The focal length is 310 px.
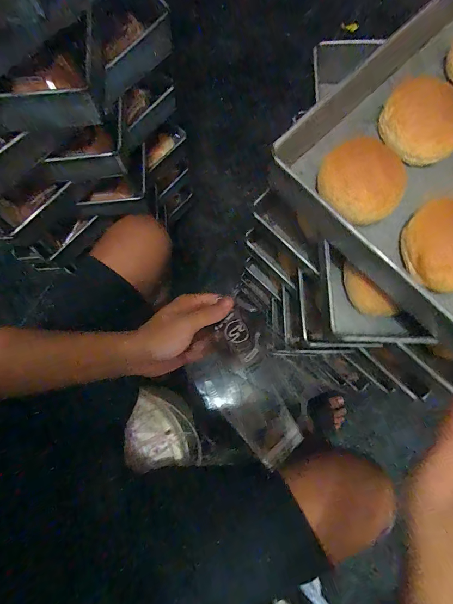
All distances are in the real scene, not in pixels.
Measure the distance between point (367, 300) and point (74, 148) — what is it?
0.458 meters

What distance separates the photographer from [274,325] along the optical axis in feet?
2.077

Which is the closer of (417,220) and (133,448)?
(417,220)

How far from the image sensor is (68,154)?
46.9 cm

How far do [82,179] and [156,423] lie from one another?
446 mm

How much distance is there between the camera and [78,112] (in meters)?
0.393

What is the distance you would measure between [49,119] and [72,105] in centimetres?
4.5

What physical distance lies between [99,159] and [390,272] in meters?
0.445

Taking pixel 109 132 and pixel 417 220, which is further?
pixel 109 132

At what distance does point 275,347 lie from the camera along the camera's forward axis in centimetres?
64.1

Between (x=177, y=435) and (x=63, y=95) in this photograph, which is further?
(x=177, y=435)

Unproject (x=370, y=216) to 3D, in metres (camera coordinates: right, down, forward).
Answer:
(0.162, -0.096, 0.355)

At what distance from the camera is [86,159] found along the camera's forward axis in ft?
1.582

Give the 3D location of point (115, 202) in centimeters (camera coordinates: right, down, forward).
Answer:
(-20.8, -18.6, 59.0)

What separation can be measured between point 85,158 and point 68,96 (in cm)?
12.4

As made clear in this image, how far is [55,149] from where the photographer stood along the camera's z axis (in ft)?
1.500

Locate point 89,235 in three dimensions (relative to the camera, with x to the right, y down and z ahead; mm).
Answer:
(-294, -143, 675)

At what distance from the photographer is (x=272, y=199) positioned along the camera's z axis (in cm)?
47.1

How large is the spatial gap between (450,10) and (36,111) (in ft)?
1.681

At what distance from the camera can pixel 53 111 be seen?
38.8 cm

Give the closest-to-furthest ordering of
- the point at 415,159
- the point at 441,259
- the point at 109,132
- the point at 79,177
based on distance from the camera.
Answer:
the point at 441,259 → the point at 415,159 → the point at 109,132 → the point at 79,177

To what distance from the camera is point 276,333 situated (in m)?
0.634

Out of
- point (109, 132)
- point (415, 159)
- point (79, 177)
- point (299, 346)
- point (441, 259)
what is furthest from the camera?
point (299, 346)
